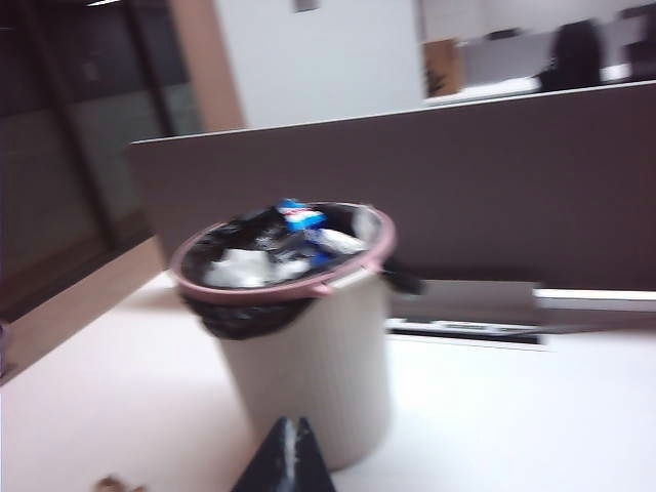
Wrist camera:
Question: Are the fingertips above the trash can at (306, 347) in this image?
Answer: no

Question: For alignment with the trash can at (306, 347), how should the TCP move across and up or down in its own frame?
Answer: 0.9 in to the left, 9.7 in down

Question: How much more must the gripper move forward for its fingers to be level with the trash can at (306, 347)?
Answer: 10.9 in

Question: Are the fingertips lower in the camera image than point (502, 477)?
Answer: no

